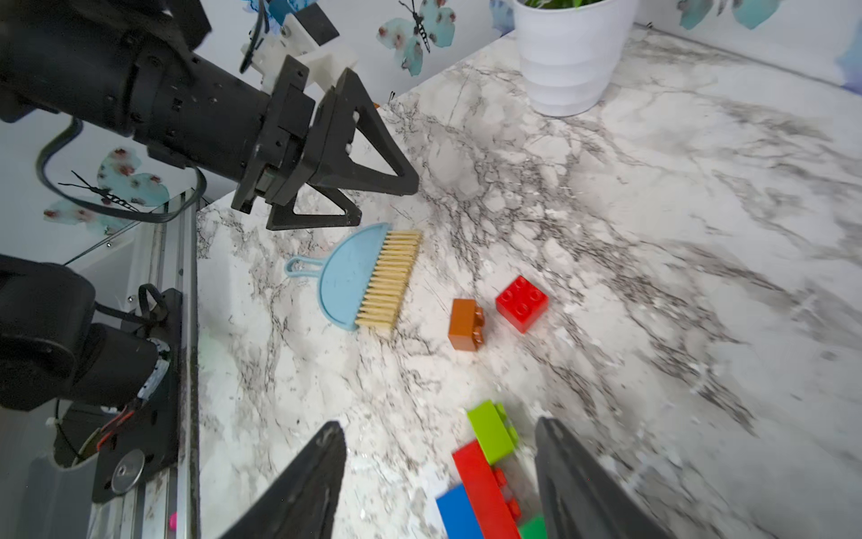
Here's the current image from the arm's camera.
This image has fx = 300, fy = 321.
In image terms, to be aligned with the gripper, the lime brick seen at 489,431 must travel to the left.
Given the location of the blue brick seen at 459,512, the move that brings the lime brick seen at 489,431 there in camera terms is 2 centimetres left, 4 centimetres down and 2 centimetres back.
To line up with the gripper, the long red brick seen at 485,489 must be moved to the left in this image.
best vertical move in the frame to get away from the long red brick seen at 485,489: up
